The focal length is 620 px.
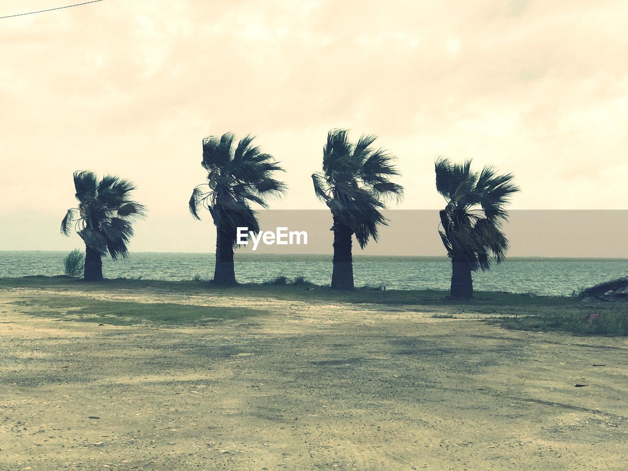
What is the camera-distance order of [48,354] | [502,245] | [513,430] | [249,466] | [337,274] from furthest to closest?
[337,274]
[502,245]
[48,354]
[513,430]
[249,466]

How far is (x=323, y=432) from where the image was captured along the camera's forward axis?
241 inches

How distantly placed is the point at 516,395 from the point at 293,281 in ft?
91.5

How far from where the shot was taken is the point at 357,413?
6.84m

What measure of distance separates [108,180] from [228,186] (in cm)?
910

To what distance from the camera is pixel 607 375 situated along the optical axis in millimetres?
9219

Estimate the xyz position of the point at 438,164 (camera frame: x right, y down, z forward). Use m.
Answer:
(5.17, -2.97, 25.97)

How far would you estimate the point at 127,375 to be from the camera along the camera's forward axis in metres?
8.73

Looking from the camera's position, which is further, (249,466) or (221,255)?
(221,255)

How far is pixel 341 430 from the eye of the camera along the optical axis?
621cm

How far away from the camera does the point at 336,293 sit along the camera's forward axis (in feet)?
90.7

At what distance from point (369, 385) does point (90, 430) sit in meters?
3.66

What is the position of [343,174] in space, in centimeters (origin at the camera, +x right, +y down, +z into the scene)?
(143, -293, 3016)

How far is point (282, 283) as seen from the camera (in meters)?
33.4

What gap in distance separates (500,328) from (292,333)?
498 centimetres

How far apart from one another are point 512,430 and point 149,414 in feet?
12.4

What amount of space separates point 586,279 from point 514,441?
238 feet

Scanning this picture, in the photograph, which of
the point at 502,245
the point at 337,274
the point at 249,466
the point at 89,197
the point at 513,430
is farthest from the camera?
the point at 89,197

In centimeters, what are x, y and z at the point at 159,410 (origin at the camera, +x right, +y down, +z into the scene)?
(-169, 192, 685)

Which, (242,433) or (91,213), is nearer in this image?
(242,433)

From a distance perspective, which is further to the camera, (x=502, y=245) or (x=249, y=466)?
(x=502, y=245)

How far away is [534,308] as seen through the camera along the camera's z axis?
68.1 feet

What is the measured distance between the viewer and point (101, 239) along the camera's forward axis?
36000mm
